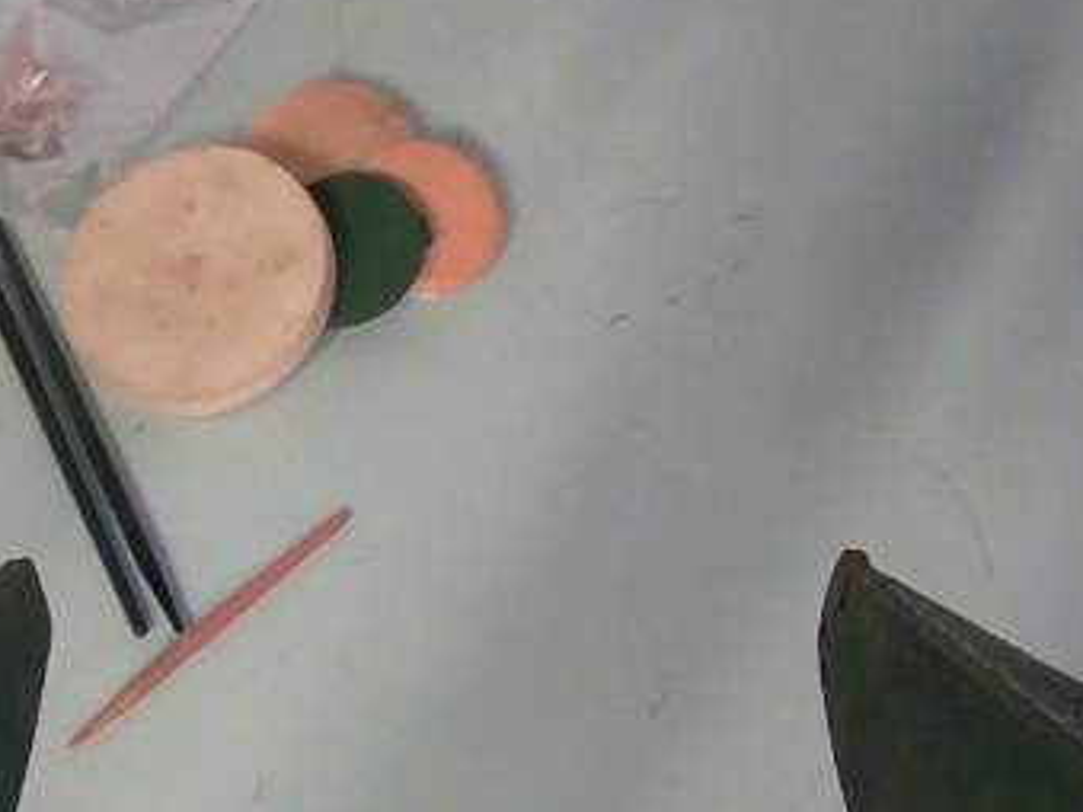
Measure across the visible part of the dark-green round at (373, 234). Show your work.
Actual span ≈ 4.7 cm
Edges: (365, 172), (385, 312)
Span in pixels = √((385 − 365)² + (312 − 172)²) = 141 px
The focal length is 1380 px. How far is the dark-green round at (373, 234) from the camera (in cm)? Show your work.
Distance = focal length × actual span ÷ span in pixels = 1380 × 4.7 ÷ 141 = 46.0 cm
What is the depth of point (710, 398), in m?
0.44
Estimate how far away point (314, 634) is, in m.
0.41
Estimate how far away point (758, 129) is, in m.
0.48
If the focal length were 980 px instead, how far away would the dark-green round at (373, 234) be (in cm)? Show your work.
Distance = focal length × actual span ÷ span in pixels = 980 × 4.7 ÷ 141 = 32.7 cm
